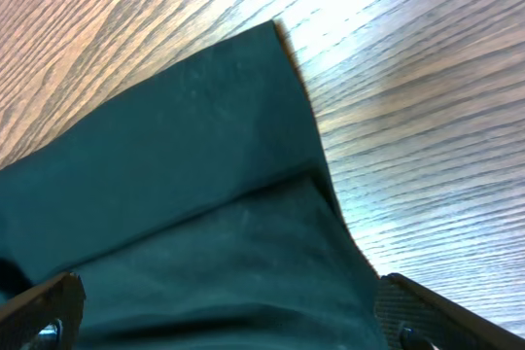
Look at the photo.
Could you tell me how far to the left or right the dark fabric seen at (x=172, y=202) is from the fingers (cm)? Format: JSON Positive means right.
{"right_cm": -4.5}

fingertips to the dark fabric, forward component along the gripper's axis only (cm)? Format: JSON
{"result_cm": 14.2}

